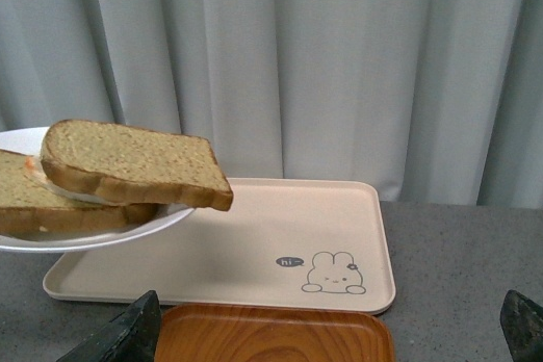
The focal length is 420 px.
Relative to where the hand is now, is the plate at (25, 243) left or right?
Left.

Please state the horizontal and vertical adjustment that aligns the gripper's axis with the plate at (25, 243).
Left 195 mm, down 98 mm.

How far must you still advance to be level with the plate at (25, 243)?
162 mm.

